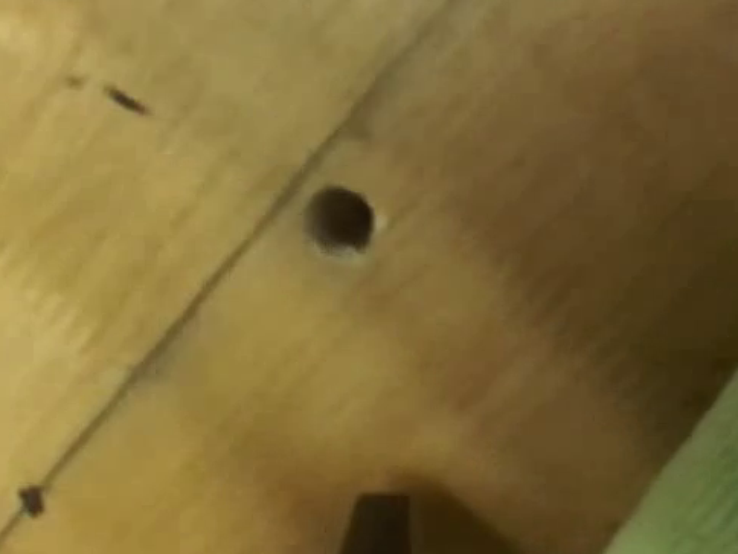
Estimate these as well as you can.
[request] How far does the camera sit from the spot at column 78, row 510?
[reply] Around 18.0 centimeters
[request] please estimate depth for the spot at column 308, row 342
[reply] Around 16.3 centimeters
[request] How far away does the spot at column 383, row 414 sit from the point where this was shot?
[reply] Around 16.3 centimeters
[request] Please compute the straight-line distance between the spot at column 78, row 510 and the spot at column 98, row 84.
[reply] Around 6.6 centimeters
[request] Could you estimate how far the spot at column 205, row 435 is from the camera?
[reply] Around 17.1 centimeters
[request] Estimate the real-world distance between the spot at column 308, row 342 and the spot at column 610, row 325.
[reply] Around 4.3 centimeters
